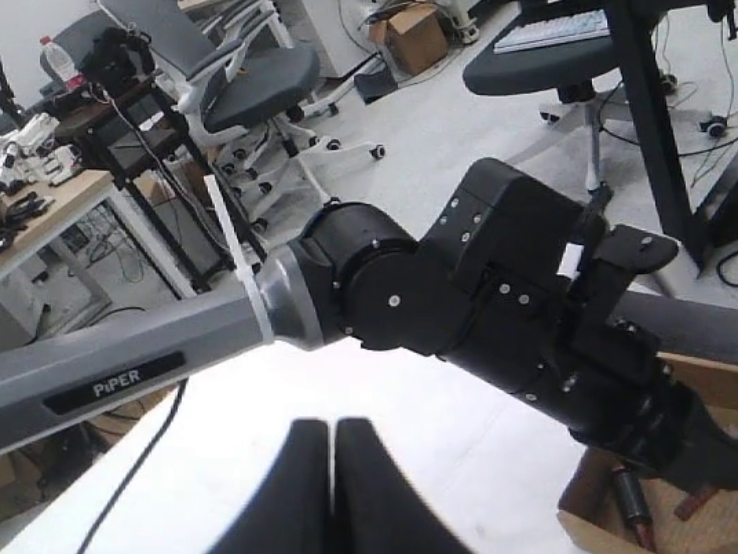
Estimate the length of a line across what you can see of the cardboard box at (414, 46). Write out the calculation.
Real size ≈ 29.5 cm
Edge pixels: (398, 13), (426, 68)
Size in pixels = √((426 - 398)² + (68 - 13)²) = 62 px
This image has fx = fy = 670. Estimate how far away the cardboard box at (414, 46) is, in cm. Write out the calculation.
Depth = focal length · real size / size in pixels = 670 · 29.5 / 62 = 318.8 cm
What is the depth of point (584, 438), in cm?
37.6
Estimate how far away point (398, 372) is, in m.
0.686
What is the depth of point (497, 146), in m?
2.445
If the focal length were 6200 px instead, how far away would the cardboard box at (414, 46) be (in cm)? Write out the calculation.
Depth = focal length · real size / size in pixels = 6200 · 29.5 / 62 = 2950.0 cm
